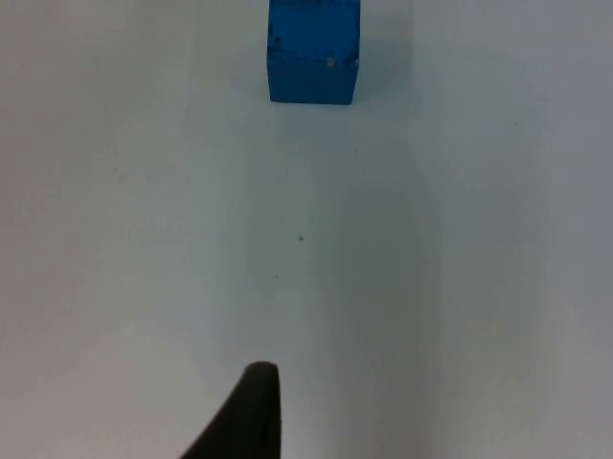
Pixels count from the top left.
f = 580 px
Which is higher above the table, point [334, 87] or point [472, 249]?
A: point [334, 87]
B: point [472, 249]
A
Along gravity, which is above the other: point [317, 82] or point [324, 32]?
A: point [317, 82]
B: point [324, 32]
B
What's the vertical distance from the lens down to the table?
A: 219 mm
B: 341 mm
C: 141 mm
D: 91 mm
B
